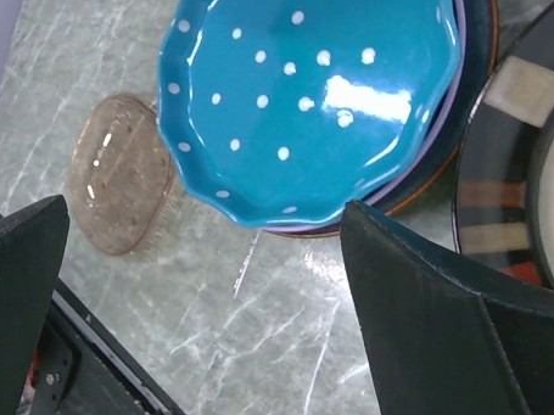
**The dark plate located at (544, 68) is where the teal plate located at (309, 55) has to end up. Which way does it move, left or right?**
Right

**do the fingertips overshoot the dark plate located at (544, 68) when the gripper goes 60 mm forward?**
Nope

